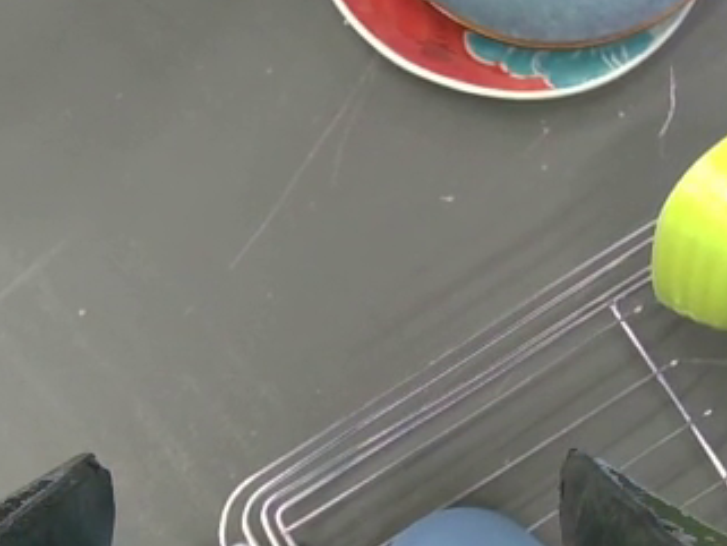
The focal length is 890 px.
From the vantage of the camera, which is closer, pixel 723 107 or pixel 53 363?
pixel 53 363

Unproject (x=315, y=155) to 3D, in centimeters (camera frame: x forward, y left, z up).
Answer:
(47.5, 2.5, 6.1)

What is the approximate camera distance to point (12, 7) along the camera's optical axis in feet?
1.606

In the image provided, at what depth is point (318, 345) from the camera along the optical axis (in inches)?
17.75

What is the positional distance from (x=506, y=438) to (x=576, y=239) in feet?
0.366

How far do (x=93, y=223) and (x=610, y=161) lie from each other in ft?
0.897

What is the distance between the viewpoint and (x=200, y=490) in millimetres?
431

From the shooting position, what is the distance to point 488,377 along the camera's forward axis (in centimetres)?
45.0

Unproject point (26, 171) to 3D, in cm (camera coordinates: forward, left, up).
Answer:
(46.8, 17.6, 5.3)

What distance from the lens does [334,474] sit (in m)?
0.431

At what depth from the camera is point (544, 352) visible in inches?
17.89

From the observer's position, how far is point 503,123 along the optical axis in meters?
0.483

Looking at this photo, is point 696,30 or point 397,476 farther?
point 696,30

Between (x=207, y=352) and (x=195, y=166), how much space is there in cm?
9.9

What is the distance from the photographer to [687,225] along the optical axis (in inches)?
13.50

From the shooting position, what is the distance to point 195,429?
1.439ft

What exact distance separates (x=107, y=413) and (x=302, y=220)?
5.48 inches

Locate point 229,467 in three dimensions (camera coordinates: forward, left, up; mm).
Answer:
(435, 66, -97)

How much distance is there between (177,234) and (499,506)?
0.703 ft

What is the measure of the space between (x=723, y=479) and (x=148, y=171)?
33.3cm
